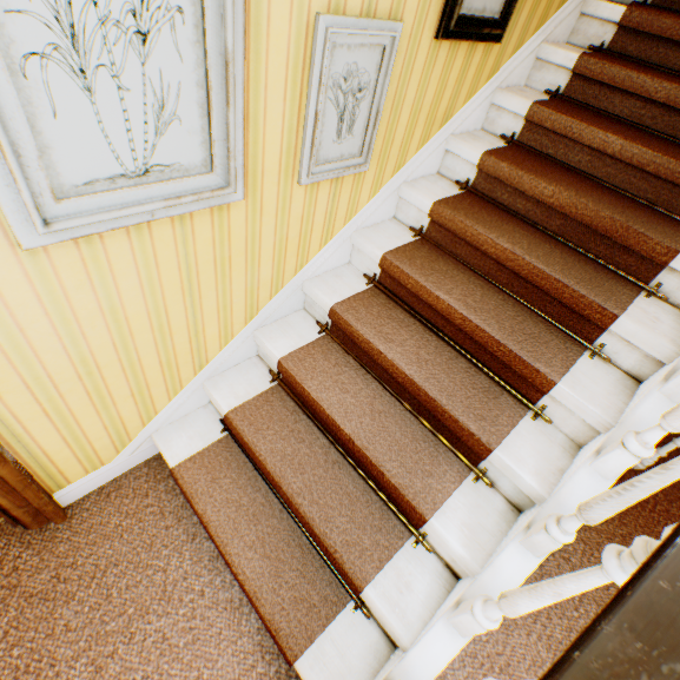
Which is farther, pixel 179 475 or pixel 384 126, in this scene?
pixel 179 475

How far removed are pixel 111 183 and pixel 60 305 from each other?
1.58 feet

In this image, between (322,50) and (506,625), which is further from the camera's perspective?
(506,625)

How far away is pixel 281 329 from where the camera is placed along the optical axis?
223 cm

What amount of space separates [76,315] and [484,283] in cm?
192

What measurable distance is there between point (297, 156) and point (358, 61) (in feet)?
1.39

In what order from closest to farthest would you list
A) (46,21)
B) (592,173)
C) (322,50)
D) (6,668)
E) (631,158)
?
(46,21) < (322,50) < (6,668) < (631,158) < (592,173)

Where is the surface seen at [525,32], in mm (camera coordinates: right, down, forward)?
(1042, -1739, 2142)

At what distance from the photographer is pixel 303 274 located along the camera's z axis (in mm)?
2153

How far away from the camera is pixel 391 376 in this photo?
200cm

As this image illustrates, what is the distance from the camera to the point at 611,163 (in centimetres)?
206

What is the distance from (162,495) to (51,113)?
1.91 meters

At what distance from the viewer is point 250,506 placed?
1.96 m

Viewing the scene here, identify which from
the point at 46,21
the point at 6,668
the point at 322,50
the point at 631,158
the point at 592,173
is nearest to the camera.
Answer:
the point at 46,21

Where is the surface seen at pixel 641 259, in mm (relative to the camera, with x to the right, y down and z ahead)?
(1463, -390, 1859)

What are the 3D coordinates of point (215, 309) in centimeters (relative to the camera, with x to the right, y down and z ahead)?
(-62, -15, 185)

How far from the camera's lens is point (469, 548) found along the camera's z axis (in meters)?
1.59

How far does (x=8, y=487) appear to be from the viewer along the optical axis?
1.61 meters

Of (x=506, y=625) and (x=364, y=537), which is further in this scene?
(x=506, y=625)

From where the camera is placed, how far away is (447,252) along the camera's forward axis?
2.21 meters

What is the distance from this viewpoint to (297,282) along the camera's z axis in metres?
2.16

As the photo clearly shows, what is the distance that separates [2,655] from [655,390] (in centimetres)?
296

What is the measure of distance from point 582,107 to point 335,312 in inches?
77.0
